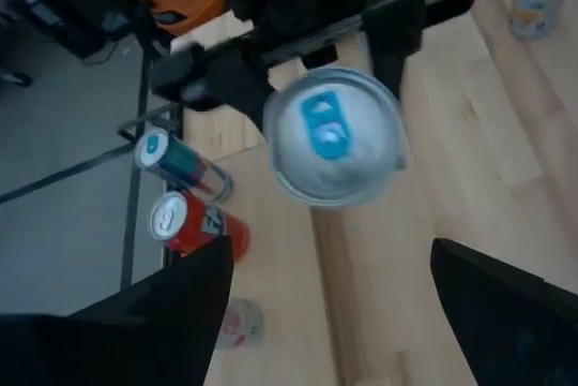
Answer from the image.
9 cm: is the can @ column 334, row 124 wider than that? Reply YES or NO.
NO
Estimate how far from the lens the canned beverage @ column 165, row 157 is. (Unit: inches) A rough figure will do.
approximately 16 in
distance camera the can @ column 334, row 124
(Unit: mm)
approximately 125 mm
